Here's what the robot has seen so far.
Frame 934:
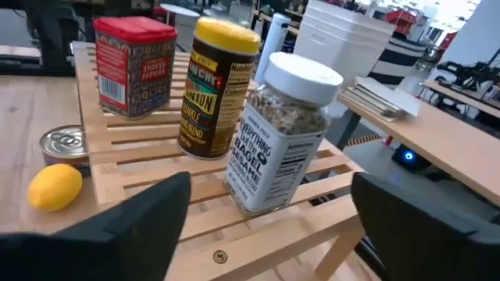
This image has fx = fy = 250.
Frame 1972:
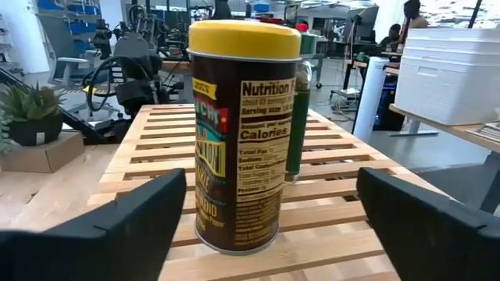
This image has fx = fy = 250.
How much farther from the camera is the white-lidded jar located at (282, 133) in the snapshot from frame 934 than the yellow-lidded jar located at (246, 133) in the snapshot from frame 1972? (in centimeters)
3.7 centimetres
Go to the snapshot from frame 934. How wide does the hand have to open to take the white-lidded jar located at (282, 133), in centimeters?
around 5.3 centimetres
